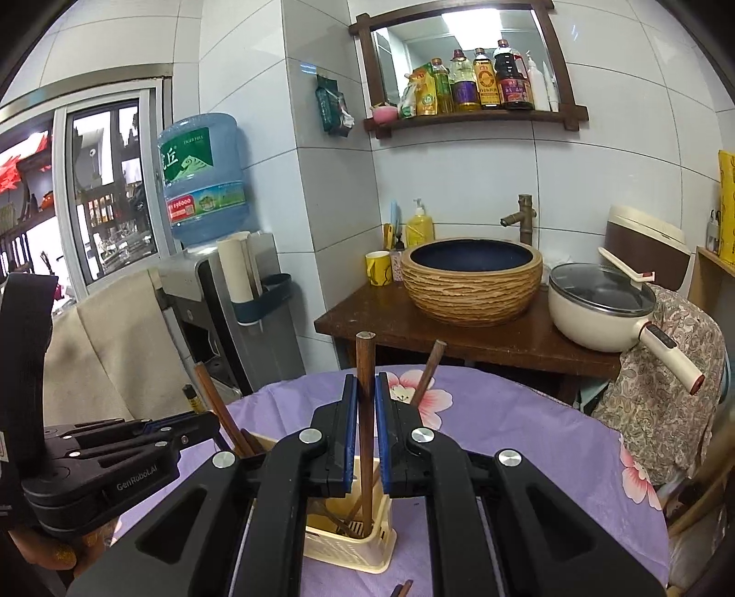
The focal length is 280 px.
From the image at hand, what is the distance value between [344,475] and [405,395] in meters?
0.41

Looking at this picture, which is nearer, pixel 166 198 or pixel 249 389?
pixel 166 198

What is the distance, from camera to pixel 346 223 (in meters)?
0.87

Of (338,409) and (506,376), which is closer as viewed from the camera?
(338,409)

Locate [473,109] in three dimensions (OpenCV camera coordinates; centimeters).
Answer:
(31.7, -59.9, 64.5)

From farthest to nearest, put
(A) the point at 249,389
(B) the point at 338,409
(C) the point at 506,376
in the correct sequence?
(A) the point at 249,389 > (C) the point at 506,376 > (B) the point at 338,409

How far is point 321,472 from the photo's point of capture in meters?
0.07

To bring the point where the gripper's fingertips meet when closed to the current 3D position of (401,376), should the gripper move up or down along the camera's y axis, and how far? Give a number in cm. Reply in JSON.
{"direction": "down", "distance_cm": 8.6}

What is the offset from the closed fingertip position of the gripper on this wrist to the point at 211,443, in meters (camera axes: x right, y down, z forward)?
(-0.265, 0.190, 0.255)

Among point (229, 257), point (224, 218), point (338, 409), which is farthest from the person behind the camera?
point (224, 218)

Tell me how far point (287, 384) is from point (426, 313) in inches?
14.79

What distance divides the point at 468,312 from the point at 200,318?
70.9 centimetres

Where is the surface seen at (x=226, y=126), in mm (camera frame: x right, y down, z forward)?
(-406, -530, 612)

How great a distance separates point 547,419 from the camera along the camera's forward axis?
0.34 meters

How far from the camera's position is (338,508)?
0.775ft

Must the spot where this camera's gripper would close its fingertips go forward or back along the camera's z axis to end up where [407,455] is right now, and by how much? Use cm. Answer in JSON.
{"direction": "back", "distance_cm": 5.6}

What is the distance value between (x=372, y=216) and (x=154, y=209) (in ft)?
2.68

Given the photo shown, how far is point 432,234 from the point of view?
95.8 centimetres

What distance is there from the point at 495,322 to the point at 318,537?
0.58 m

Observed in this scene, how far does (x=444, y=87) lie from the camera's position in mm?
654

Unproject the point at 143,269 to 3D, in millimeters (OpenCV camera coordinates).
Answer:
(-771, -139, 739)

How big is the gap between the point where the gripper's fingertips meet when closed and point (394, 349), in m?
0.64

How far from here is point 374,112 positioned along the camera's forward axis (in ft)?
2.58

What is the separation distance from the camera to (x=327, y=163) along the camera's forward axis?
2.477ft

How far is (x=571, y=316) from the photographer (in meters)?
0.46

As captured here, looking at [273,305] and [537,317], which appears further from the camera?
[273,305]

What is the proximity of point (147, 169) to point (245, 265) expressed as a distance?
617mm
